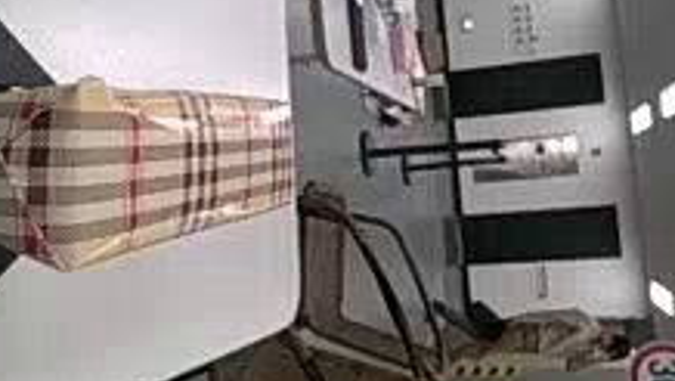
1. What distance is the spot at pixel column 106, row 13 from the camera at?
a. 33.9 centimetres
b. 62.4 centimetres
a
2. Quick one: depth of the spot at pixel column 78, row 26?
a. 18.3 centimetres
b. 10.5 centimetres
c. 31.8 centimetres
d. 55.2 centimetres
c
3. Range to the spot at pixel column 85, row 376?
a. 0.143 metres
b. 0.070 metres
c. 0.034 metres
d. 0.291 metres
d
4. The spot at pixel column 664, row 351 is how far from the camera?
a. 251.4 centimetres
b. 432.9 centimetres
b
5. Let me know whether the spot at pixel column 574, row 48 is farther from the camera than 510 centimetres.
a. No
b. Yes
b
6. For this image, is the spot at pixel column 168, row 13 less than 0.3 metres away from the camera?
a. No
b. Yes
a
